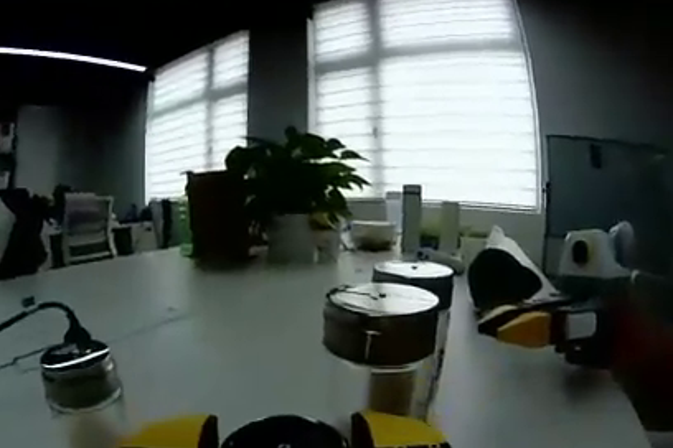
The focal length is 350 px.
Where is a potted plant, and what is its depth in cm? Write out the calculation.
Location: (297, 180)
Endpoints: (248, 213), (354, 168)
Apparent size = sqrt((354 - 248)^2 + (213 - 168)^2) = 115 px
Actual size ≈ 31.4 cm
Distance = focal length * actual size / apparent size = 350 * 31.4 / 115 = 95.6 cm
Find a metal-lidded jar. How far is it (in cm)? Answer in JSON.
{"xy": [81, 378], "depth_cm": 14.6}
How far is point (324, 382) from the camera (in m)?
0.314
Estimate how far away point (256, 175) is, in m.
0.914
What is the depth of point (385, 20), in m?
2.166
